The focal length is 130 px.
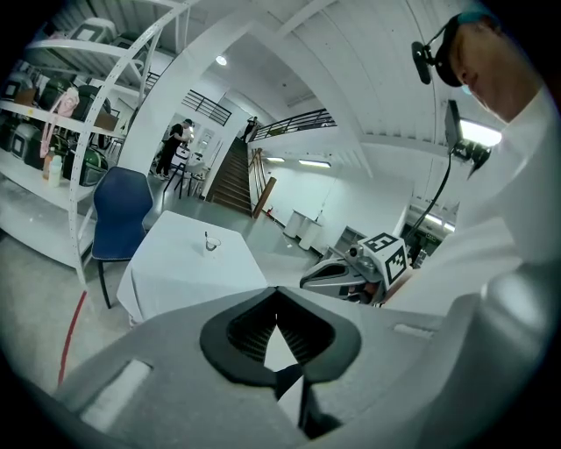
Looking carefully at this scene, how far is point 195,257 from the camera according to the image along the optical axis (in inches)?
23.08

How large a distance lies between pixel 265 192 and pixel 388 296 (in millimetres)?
3626

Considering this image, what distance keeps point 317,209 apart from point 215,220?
8.953ft

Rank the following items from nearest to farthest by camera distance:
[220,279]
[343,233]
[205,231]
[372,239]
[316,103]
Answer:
[372,239], [220,279], [205,231], [343,233], [316,103]

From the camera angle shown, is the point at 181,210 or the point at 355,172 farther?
the point at 355,172

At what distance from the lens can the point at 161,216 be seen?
70.2cm

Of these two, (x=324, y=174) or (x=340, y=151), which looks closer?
(x=340, y=151)

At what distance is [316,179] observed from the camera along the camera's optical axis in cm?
400.1

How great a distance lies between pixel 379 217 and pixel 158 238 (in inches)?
139.80

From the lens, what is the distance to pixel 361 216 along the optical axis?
2873 mm

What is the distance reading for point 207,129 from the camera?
4.792 meters

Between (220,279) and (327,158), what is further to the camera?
(327,158)

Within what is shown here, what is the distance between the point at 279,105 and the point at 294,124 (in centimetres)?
318.4

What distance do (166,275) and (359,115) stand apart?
2842 millimetres

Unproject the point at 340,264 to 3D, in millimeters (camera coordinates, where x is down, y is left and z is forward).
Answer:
(78, -117, 231)

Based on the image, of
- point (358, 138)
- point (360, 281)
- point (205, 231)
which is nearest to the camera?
point (360, 281)

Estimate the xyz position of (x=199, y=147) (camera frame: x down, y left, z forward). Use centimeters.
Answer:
(-329.5, 346.6, 484.0)

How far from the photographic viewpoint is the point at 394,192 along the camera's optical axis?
2.417 m

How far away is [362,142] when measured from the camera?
6.278ft

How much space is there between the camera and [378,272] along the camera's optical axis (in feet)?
0.604

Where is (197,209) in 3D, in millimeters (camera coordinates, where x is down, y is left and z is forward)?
(-265, 1557, 2312)

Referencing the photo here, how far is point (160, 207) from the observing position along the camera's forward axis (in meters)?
1.652

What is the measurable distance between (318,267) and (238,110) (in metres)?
7.690
